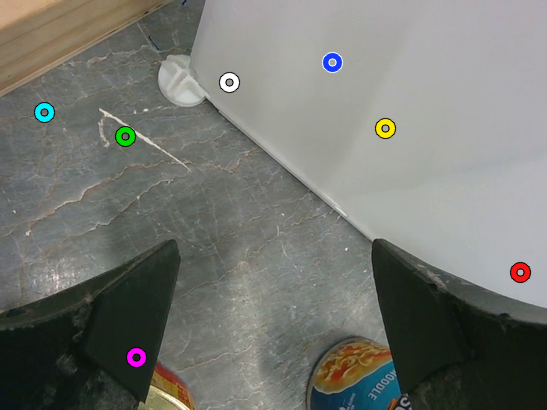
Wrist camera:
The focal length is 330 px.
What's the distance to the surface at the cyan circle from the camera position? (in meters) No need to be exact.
about 0.20 metres
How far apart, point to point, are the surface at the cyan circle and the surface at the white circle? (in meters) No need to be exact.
about 0.12 metres
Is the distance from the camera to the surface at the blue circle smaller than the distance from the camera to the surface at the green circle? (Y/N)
Y
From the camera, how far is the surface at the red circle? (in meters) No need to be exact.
about 0.20 metres
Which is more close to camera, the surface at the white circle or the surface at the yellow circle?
the surface at the yellow circle
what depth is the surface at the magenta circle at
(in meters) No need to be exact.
about 0.11 metres
